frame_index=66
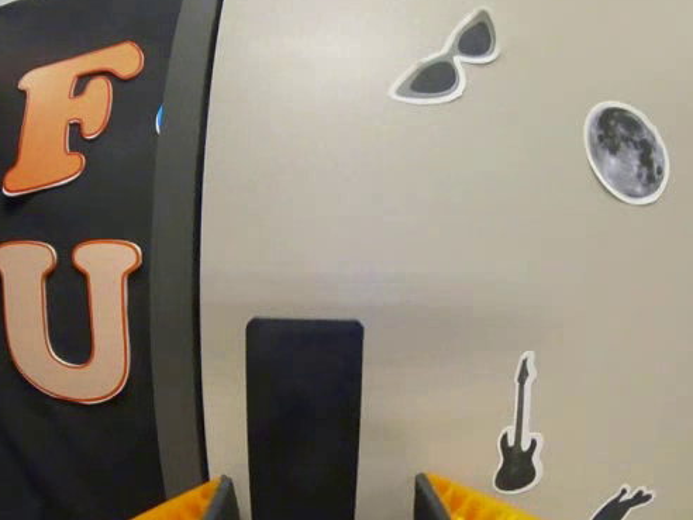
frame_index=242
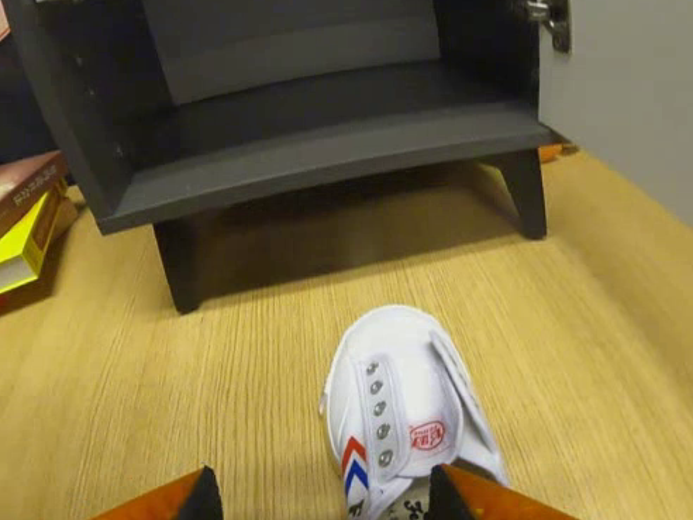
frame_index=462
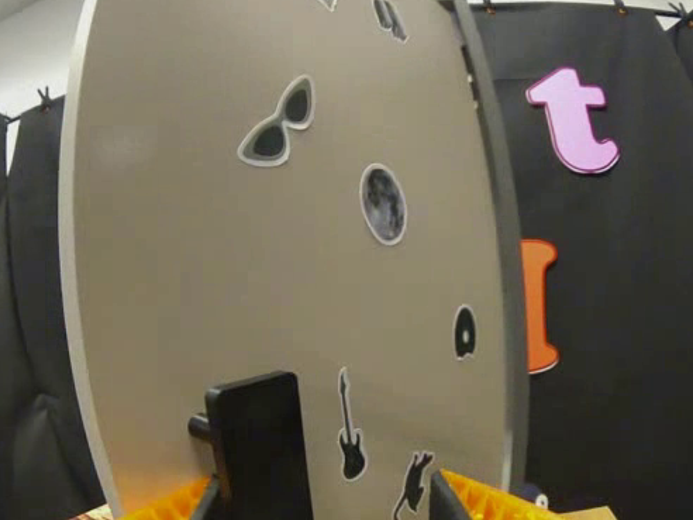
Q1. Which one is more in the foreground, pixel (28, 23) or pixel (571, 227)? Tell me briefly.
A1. Pixel (571, 227) is closest.

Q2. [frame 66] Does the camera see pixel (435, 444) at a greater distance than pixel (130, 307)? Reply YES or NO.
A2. NO

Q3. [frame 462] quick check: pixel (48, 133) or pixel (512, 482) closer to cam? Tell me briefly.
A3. Pixel (512, 482), it seems.

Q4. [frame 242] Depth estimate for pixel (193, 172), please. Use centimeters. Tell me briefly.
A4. The camera is 33 centimetres from pixel (193, 172).

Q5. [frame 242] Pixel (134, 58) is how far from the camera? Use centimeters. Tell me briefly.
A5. Around 39 centimetres.

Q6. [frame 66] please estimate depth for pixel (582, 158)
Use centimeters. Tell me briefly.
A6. About 14 centimetres from the camera.

